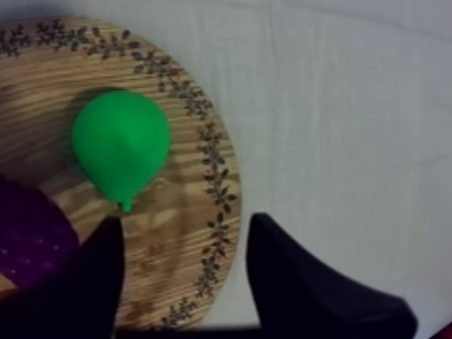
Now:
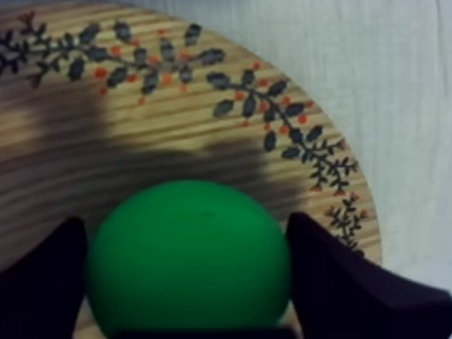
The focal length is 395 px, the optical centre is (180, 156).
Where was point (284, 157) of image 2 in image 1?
[169, 95]
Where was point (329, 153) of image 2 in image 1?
[194, 95]
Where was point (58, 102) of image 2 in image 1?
[63, 60]
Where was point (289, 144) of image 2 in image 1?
[171, 89]
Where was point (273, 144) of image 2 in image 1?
[163, 88]
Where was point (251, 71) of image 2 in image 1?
[152, 52]
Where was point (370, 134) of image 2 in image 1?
[224, 94]
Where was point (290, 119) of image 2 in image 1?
[172, 76]
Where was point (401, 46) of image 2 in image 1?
[245, 47]
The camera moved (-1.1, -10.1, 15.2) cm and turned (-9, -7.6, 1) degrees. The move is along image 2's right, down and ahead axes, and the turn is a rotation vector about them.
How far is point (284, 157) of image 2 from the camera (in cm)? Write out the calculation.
Match in image 1: (169, 95)
Lens distortion: small
Corrected for the turn = (169, 95) rotated by (9, 7.6, -1) degrees = (221, 29)
Shift in y = 29 - 157 = -128 px
Pixels from centre = 29 - 156 = -127 px
Depth = (focal length * move down - pixels from centre * move ahead) / shift = (395 * (-10.1) - (-127) * 15.2) / (-128) = (-3989.5 - (-1930.4)) / (-128) = -2059.1 / (-128) = 16.1 cm
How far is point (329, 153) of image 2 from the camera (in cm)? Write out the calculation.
Match in image 1: (194, 95)
Lens distortion: too large to triangulate
Estimated depth ~ 16.2 cm
